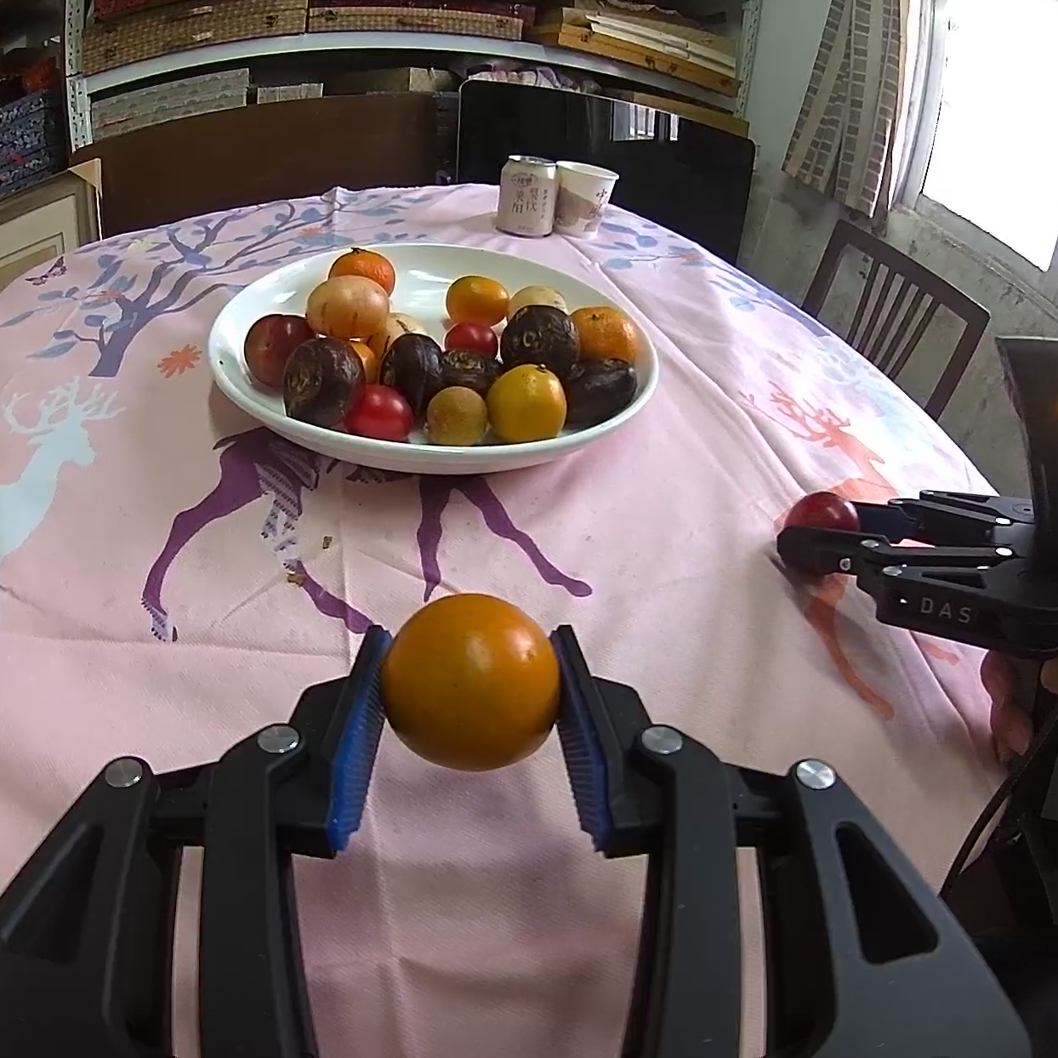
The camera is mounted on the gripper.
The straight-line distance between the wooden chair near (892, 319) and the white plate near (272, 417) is 102.7 centimeters.
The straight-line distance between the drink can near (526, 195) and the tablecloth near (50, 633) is 56.3 centimeters.
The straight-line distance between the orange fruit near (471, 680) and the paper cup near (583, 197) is 57.2 centimeters.
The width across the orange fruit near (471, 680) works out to 3.6 centimeters.
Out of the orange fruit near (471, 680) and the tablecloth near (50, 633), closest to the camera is the orange fruit.
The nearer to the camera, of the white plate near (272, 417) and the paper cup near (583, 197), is the white plate.
